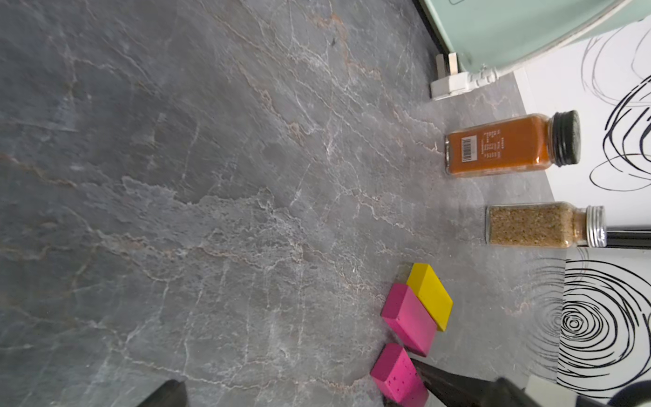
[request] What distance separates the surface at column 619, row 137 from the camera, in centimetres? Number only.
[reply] 58.4
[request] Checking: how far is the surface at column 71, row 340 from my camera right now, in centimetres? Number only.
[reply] 11.1
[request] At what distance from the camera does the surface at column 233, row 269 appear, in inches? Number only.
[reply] 6.1
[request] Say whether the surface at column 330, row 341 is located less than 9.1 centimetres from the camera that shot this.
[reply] no
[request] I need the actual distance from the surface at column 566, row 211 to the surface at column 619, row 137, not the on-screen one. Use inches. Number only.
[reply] 16.0
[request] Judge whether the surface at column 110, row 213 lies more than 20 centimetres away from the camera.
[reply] no
